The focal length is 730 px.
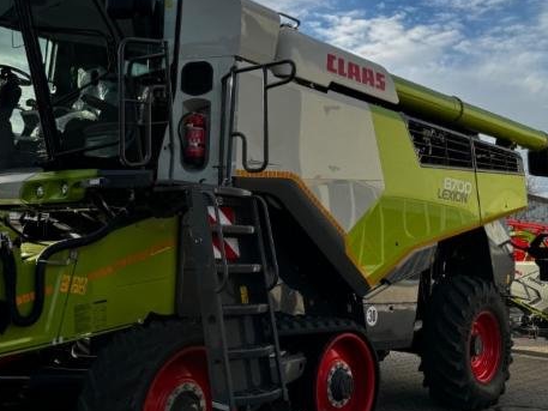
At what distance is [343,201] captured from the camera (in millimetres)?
5330

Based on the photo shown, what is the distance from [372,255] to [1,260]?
111 inches

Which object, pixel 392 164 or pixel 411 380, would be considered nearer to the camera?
pixel 392 164

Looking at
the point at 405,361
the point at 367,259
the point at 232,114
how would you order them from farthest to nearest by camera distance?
the point at 405,361, the point at 367,259, the point at 232,114

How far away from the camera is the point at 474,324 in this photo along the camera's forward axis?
6.73 meters

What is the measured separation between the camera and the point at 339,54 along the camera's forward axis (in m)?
5.55

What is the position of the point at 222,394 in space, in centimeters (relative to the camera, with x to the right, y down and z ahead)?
(-28, 101, 393)

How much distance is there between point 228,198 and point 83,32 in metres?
1.32

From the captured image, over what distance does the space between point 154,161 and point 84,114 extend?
498mm

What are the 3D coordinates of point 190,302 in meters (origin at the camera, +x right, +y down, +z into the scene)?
(-0.51, 0.58, 4.38)

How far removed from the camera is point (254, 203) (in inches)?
177

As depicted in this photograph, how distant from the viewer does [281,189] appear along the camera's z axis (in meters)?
4.84

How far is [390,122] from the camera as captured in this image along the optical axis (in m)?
6.04

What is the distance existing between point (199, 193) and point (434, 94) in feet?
11.5

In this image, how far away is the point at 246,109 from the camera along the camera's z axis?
4624mm

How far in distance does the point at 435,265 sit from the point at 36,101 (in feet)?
14.0

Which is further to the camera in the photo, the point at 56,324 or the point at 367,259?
the point at 367,259

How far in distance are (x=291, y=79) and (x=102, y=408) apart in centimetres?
231

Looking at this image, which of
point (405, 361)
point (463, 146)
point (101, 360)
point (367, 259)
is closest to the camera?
point (101, 360)

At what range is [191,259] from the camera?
429cm

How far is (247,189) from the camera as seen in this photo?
15.2ft

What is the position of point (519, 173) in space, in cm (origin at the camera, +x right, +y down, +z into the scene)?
(270, -37, 822)
